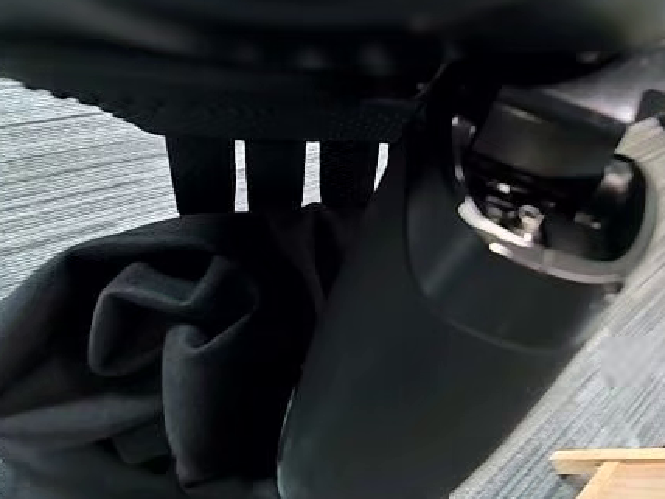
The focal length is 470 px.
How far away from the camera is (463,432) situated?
6.7 cm

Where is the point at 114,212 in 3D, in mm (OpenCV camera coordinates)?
(-300, -52, 641)

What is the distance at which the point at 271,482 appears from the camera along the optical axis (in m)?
0.095

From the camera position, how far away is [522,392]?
6.3cm

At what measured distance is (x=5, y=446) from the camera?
3.87 inches

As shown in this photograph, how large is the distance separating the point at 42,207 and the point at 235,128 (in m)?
0.636

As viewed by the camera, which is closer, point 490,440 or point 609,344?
point 490,440

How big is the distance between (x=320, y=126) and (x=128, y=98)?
0.030 metres

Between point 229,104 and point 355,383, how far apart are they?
45mm

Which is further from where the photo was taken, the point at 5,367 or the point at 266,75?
the point at 5,367

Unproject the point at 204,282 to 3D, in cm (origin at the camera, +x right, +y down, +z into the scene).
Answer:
(-2.5, 0.6, 9.2)

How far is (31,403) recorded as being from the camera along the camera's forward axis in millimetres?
101

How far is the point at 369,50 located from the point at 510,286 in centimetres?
3.2

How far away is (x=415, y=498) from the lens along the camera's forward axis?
7.8 centimetres

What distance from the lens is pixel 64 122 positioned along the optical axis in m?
0.646

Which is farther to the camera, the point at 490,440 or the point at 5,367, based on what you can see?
the point at 5,367

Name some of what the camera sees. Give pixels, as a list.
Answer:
- crumpled black cloth garment (163, 369)

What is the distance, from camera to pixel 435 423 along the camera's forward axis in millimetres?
66
